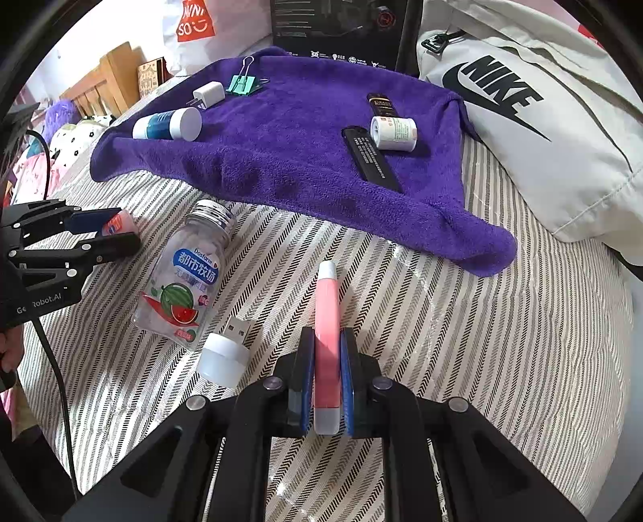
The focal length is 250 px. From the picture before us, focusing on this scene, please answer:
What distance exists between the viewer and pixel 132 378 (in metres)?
0.11

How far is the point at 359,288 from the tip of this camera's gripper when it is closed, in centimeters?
3.4

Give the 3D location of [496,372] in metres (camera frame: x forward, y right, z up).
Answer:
(0.117, 0.104, -0.061)

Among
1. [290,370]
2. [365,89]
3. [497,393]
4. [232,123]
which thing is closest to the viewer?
[290,370]

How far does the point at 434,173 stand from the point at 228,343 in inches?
6.59

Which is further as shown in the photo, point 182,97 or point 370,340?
point 182,97

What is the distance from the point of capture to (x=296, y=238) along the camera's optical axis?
151 mm

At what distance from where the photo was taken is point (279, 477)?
9.3 cm

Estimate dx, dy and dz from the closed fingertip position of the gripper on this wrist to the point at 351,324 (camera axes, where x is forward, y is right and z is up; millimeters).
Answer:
(1, 12, 9)

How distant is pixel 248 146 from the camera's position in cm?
18.4

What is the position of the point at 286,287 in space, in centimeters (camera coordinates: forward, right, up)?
(13.9, -2.3, -0.8)

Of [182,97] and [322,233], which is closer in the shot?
[322,233]

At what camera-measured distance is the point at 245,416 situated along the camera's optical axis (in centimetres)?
6.2

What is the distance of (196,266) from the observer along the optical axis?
0.12 meters

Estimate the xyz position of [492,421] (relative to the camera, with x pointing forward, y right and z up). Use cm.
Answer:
(10.4, 9.9, -8.9)

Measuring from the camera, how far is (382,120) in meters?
0.16

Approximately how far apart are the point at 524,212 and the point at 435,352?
0.554ft

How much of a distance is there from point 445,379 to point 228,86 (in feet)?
1.27

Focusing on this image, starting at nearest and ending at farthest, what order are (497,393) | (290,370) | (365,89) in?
(290,370)
(497,393)
(365,89)

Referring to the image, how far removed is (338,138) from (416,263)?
0.13m

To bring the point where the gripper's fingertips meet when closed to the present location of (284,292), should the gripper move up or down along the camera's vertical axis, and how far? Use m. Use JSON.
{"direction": "up", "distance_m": 0.026}

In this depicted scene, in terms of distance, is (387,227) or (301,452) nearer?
(301,452)

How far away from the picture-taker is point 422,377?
4.65 inches

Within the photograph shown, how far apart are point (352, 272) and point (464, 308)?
73mm

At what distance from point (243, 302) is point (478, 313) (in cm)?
14.2

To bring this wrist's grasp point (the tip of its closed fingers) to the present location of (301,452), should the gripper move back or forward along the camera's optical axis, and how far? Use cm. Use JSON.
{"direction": "back", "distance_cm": 2.9}

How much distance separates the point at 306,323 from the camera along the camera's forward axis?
13.0 centimetres
